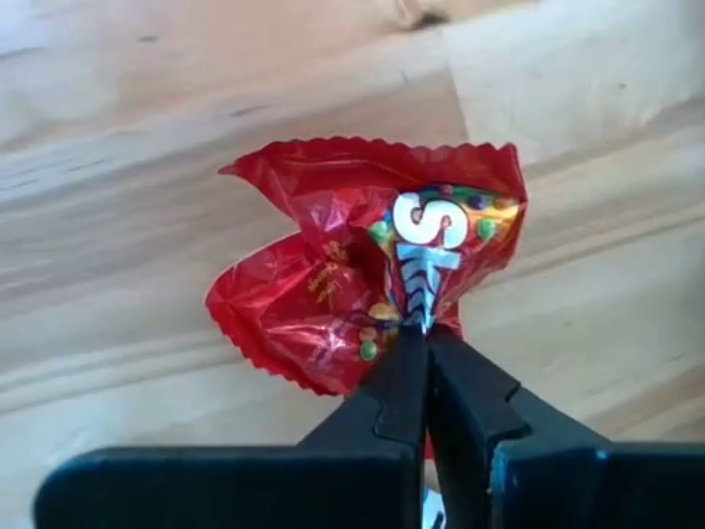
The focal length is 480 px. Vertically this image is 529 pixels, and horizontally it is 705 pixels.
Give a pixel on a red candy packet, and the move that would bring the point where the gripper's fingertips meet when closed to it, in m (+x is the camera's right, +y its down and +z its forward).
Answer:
(344,279), offset (-0.020, -0.015, 0.005)

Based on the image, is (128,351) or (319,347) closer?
(319,347)

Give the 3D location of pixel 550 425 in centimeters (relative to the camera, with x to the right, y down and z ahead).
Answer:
(2.6, 2.1, 6.1)

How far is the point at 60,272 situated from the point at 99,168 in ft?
0.106

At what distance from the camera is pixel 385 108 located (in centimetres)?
13.6

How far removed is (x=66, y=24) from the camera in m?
0.137

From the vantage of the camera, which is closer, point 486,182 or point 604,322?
point 486,182

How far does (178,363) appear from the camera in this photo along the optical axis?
0.472 feet

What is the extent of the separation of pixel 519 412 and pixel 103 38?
0.473 feet

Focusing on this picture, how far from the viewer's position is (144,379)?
14.5cm

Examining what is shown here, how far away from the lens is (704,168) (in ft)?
0.442

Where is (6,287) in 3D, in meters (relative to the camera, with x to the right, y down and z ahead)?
(-0.100, 0.007, 0.143)

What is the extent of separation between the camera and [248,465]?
0.035 m

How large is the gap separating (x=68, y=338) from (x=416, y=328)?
0.106 m

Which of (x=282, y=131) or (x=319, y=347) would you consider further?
(x=282, y=131)

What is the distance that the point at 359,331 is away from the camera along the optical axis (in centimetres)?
11.2

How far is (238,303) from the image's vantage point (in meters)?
0.119

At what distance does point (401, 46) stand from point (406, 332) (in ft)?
0.276
